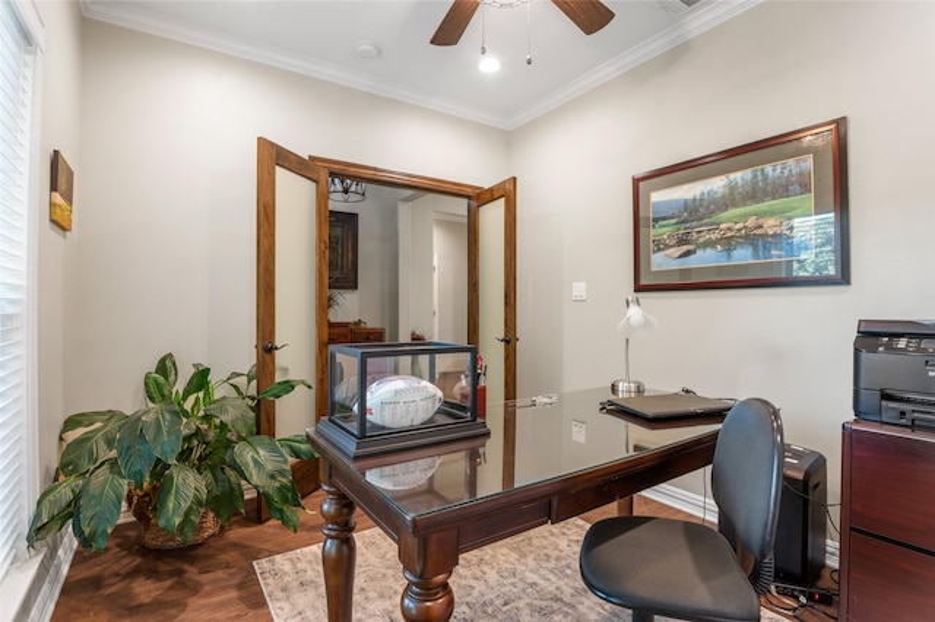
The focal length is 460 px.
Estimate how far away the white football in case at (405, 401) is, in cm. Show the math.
Edge pixels: (366, 401), (443, 401)
Real size ≈ 20.2 cm
Apparent size = 443 - 366 = 77 px
Distance from the camera = focal length × real size / apparent size = 460 × 20.2 / 77 = 120.7 cm
